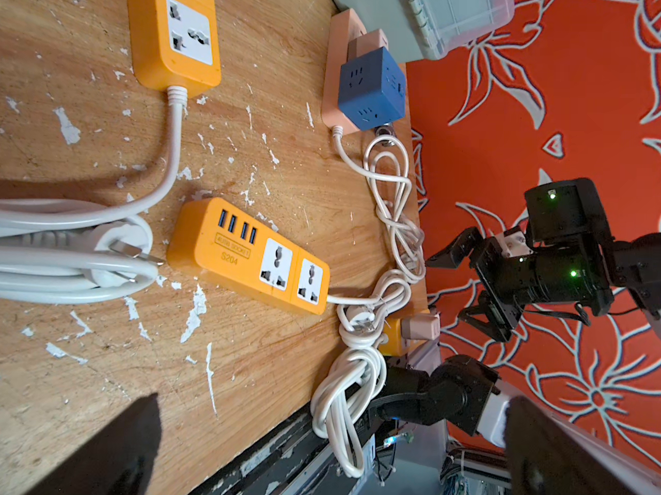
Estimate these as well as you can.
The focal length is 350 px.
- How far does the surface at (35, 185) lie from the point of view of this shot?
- 17.8 cm
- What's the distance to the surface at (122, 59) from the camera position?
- 21.7 cm
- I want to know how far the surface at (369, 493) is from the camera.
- 47.6 cm
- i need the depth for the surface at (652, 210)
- 56.6 cm
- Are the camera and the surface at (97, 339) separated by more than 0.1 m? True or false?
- true
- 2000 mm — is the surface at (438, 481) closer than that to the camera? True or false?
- true
